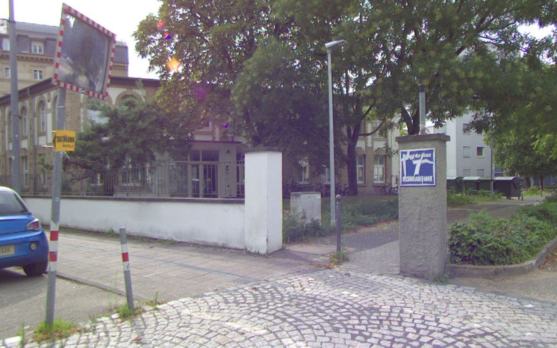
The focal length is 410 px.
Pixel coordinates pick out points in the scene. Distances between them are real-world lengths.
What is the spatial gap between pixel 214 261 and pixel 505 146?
43209 millimetres

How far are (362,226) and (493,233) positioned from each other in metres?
4.69

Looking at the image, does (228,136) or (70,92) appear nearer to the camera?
(70,92)

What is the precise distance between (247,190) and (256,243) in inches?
38.6

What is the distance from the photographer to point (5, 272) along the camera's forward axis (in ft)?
19.5

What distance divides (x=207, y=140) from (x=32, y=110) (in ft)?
42.7

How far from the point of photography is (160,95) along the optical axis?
2175cm

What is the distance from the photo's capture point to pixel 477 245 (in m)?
6.02

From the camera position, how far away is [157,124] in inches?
822

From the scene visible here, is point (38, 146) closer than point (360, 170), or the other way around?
point (38, 146)

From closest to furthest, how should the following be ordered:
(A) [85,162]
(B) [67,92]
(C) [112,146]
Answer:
1. (B) [67,92]
2. (A) [85,162]
3. (C) [112,146]

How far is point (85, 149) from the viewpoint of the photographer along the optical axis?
756 inches

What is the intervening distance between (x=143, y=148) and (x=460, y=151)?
159 ft

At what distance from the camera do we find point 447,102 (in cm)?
1126

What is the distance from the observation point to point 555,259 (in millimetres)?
7165

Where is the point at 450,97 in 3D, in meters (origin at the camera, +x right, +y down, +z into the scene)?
(4.85, -2.07, 11.92)

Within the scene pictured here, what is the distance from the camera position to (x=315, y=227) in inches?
389

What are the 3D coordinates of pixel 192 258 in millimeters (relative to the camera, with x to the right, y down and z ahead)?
(-1716, 1610, 8136)

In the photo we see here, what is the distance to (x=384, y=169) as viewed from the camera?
35.1m

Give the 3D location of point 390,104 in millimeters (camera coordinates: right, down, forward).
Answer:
(3130, -1885, 11795)

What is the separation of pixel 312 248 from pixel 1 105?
33.2 metres

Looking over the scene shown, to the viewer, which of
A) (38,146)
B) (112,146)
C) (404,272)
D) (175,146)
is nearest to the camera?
(404,272)

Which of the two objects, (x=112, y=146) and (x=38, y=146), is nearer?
(x=112, y=146)
